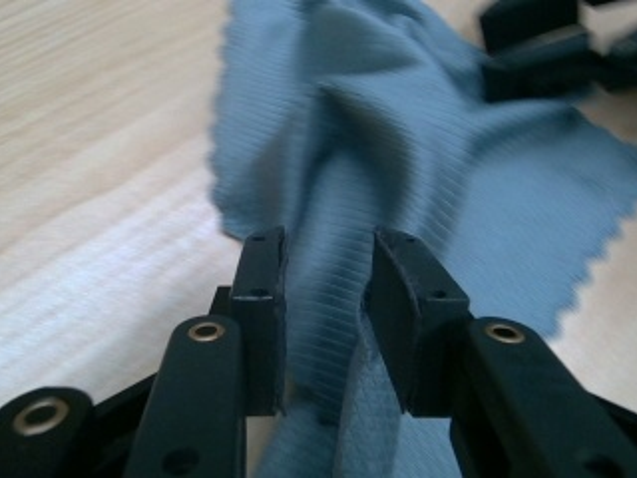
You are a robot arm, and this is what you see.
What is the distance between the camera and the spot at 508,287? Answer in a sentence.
The estimated depth of the spot at 508,287 from the camera is 15.4 cm.

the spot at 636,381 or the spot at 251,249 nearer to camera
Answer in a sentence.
Looking at the spot at 636,381 and the spot at 251,249, what sits nearer the lens is the spot at 251,249.

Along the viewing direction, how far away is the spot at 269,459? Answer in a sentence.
The spot at 269,459 lies at roughly 10.3 cm from the camera.

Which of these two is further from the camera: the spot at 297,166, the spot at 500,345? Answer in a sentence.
Of the spot at 297,166 and the spot at 500,345, the more remote from the camera is the spot at 297,166.

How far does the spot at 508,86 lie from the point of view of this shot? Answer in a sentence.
The z-distance from the camera to the spot at 508,86 is 18.7 cm.

